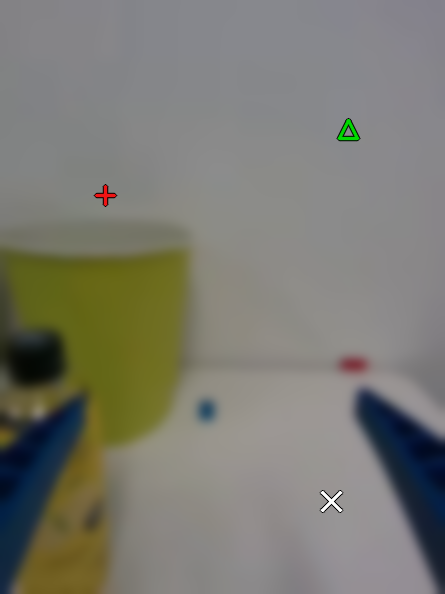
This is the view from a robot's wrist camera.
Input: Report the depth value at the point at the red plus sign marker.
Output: About 46.2 centimetres.
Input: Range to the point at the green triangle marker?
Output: About 45.7 centimetres.
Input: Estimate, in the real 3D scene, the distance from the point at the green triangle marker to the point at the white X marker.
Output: About 43.0 centimetres.
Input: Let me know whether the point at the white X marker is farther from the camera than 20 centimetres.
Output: Yep.
